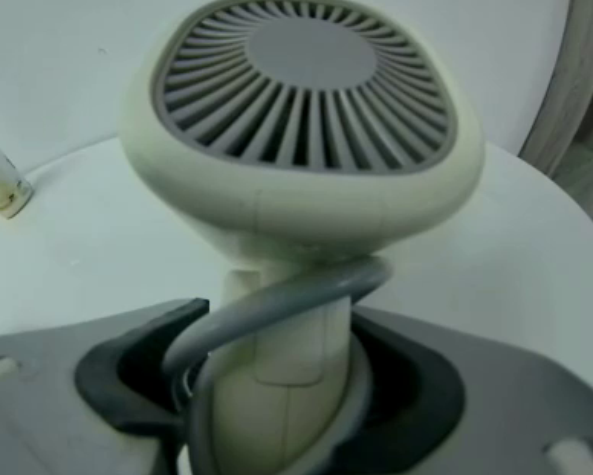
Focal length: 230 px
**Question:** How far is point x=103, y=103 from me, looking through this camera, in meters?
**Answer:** 0.229 m

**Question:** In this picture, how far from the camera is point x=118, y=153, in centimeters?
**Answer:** 24.2 cm

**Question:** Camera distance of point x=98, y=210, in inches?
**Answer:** 7.5 in

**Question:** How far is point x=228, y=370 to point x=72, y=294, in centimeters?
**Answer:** 17.5 cm

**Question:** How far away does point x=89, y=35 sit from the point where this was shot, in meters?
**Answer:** 0.150 m

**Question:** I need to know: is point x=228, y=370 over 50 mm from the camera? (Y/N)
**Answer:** Y

